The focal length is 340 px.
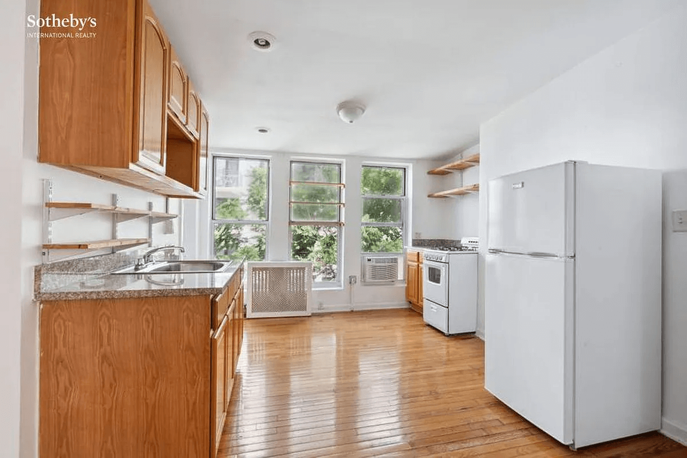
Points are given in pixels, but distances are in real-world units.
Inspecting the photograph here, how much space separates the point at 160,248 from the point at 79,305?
104cm

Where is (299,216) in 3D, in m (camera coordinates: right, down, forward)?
(-0.67, -0.20, 5.10)

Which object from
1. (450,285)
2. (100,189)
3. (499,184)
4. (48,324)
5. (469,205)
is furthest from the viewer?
(469,205)

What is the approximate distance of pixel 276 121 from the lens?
12.5 ft

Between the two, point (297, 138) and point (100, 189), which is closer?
point (100, 189)

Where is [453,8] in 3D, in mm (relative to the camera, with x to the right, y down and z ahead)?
(646, -1291, 1970)

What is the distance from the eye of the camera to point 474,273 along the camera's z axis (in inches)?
159

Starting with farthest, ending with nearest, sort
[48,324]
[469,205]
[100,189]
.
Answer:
1. [469,205]
2. [100,189]
3. [48,324]

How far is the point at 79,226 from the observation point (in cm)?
175

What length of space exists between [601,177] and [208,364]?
2.38m

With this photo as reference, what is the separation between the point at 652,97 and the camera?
85.1 inches

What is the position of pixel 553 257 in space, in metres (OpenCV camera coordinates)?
(1.22, 0.17, 1.96)

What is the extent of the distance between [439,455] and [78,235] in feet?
7.38

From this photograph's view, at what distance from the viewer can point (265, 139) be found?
442 cm

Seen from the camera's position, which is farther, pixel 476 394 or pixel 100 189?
pixel 476 394

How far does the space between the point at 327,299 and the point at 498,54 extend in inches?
148

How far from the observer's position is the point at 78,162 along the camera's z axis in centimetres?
142

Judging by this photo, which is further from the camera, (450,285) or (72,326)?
(450,285)

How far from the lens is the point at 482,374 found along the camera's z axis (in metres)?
2.91

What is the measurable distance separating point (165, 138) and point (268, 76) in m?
1.25

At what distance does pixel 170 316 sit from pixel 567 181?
2203mm

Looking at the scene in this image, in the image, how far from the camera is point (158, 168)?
1755 millimetres

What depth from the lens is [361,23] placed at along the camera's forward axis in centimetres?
211
